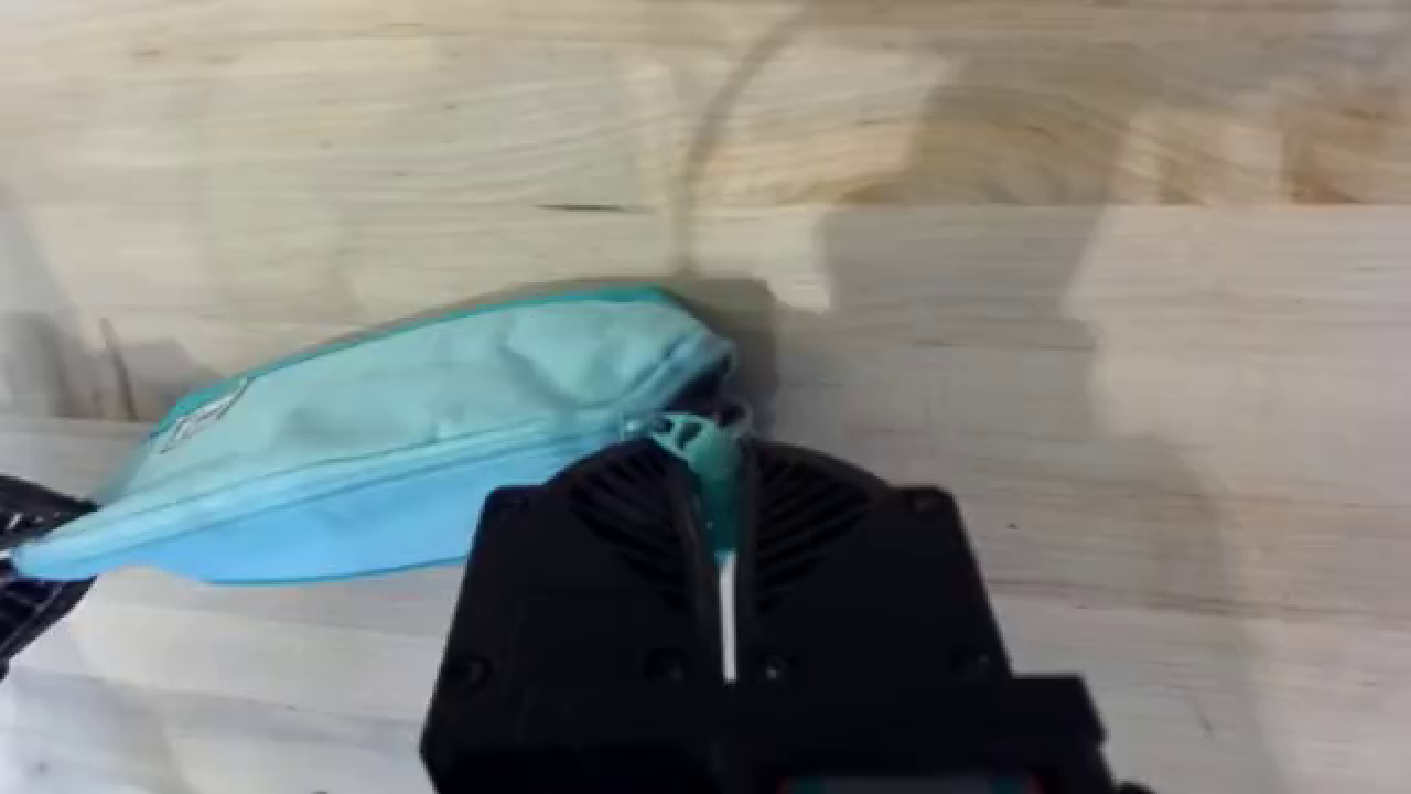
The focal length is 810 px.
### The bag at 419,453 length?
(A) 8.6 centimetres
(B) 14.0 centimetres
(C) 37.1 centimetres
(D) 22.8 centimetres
D

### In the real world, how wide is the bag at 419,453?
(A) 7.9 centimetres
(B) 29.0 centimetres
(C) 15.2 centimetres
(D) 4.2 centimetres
A

